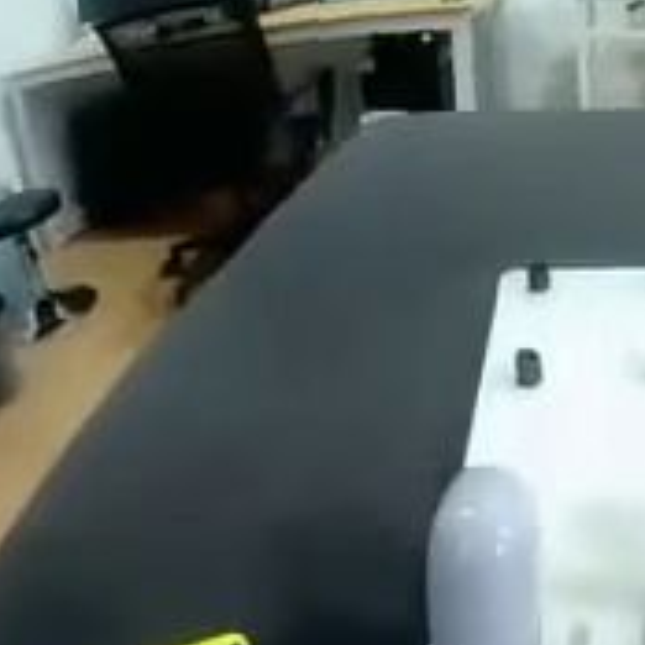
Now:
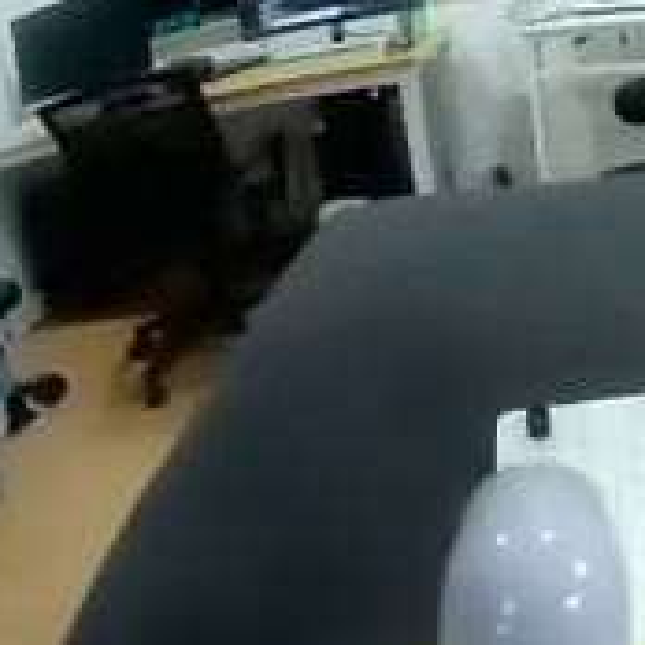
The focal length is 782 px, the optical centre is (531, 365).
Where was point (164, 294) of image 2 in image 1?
[202, 215]
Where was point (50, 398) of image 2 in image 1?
[79, 307]
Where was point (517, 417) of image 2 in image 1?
[519, 274]
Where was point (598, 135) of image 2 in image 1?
[643, 98]
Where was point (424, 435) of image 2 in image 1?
[429, 293]
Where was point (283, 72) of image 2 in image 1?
[338, 9]
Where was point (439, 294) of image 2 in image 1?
[461, 186]
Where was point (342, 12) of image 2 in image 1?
out of view
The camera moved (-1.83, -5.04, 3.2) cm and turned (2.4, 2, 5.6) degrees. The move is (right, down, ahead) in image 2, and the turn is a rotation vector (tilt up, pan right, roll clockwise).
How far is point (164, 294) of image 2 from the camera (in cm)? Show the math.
Match in image 1: (202, 215)
Lens distortion: too large to triangulate
Depth ≈ 259.5 cm
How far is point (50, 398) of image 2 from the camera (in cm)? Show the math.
Match in image 1: (79, 307)
Lens distortion: too large to triangulate
Depth ≈ 202.5 cm
